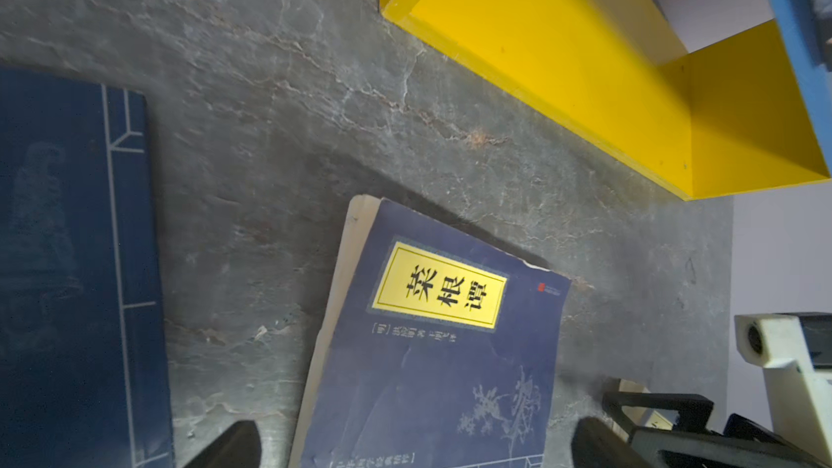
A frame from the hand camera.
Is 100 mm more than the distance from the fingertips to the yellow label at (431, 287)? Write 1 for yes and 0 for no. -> 1
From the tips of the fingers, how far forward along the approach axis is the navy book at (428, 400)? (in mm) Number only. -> 67
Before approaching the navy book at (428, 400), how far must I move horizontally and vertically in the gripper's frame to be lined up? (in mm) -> right by 12 / down by 61
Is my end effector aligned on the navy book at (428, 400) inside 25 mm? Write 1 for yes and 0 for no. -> 0
